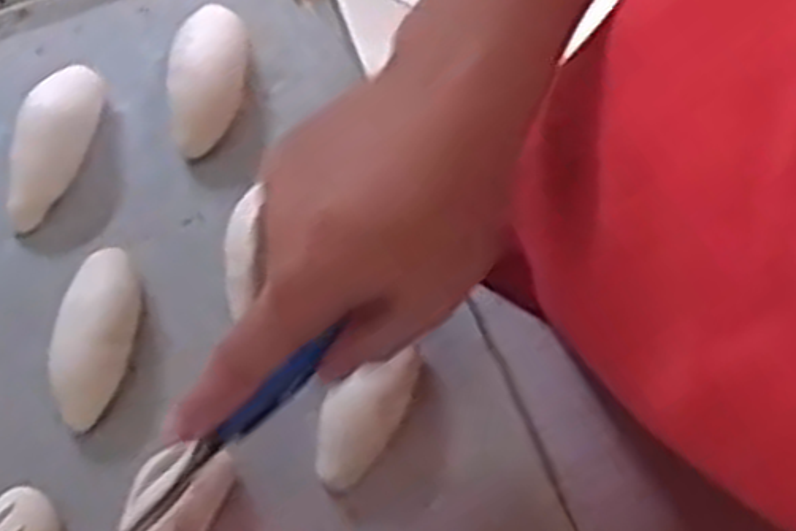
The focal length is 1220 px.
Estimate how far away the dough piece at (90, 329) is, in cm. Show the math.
Edge pixels: (120, 247), (72, 430)
Physical size ≈ 8.9 cm
Size in the image = √((120 − 72)² + (430 − 247)²) = 189 px
Depth = focal length × physical size / size in the image = 1220 × 8.9 / 189 = 57.4 cm
